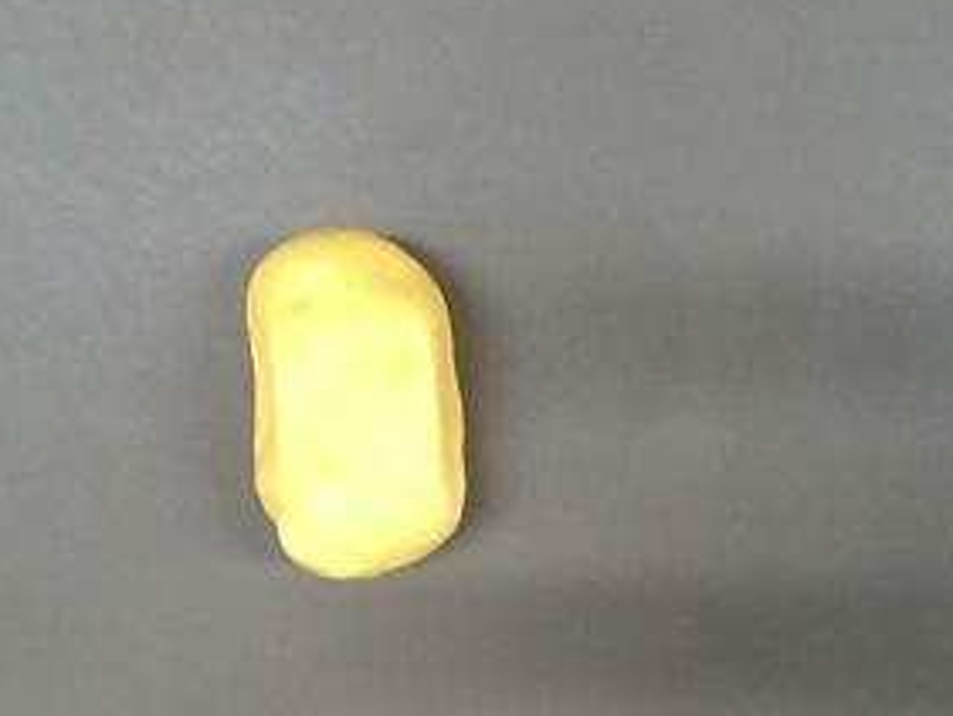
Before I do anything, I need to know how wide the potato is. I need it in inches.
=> 2.1 in
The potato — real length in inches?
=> 3.4 in
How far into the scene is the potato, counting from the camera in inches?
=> 12.4 in
